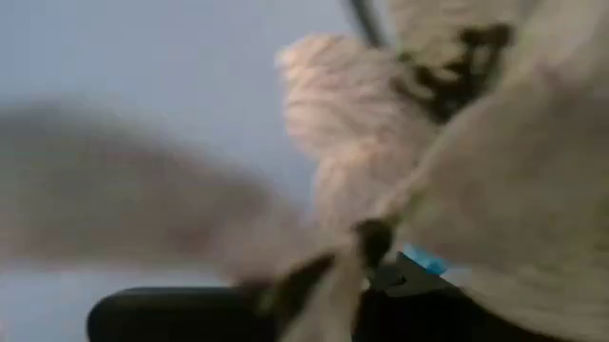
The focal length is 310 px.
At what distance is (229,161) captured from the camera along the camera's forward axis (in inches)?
10.25

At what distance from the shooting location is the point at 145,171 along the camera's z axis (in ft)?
0.793

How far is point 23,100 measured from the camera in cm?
22.6

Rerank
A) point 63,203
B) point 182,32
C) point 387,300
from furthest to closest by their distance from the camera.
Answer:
point 182,32 > point 63,203 > point 387,300

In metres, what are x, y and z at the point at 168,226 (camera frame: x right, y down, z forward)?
(-0.111, 0.043, 0.242)

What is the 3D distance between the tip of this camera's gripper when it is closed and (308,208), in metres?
0.165

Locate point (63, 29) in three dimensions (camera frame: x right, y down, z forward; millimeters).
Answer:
(-192, -112, 238)

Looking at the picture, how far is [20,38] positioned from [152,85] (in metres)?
0.096

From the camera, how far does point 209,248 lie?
0.248 metres

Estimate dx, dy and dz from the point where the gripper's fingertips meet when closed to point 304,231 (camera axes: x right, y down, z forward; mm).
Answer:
(-14, 33, 161)

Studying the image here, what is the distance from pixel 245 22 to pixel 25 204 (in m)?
0.226

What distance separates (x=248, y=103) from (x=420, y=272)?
0.774 feet

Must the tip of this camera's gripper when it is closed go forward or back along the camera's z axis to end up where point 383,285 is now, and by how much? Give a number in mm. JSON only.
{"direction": "back", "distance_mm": 49}

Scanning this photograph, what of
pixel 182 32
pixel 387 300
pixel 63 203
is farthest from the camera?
pixel 182 32

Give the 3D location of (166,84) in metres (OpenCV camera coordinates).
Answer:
(-0.119, -0.074, 0.254)

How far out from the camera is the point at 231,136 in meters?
0.263

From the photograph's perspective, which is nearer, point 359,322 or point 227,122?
point 359,322

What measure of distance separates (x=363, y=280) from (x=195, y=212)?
0.674 ft

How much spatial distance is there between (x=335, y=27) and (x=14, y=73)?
10.47 inches

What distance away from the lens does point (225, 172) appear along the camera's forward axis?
0.258 metres

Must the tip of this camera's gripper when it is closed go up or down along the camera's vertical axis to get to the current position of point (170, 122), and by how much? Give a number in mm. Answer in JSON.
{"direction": "up", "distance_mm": 60}

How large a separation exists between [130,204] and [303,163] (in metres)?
0.143

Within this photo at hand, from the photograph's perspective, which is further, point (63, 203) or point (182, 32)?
point (182, 32)

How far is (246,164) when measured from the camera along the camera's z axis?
264 mm

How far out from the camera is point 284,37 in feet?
0.938

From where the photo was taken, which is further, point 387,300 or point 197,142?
point 197,142

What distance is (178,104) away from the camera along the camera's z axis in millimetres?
255
